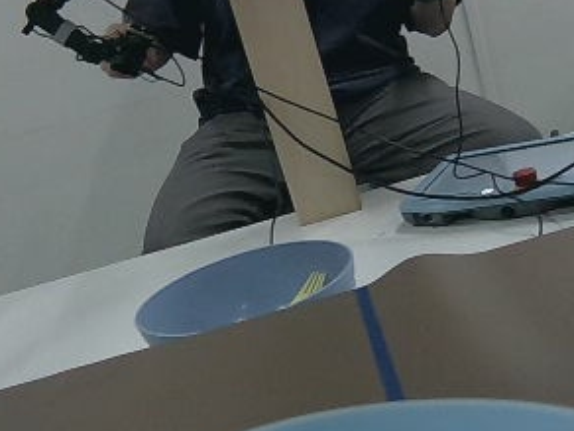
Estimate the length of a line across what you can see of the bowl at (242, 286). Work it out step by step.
Actual span ≈ 19.5 cm
Edges: (136, 318), (351, 255)
Span in pixels = √((351 - 136)² + (318 - 255)²) = 224 px
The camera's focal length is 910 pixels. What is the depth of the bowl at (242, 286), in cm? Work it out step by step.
Depth = focal length · actual span / span in pixels = 910 · 19.5 / 224 = 79.2 cm
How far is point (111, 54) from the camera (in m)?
1.413
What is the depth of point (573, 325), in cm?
53.7
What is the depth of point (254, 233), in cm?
131.8
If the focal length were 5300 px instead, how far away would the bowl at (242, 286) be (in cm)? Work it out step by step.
Depth = focal length · actual span / span in pixels = 5300 · 19.5 / 224 = 461.4 cm
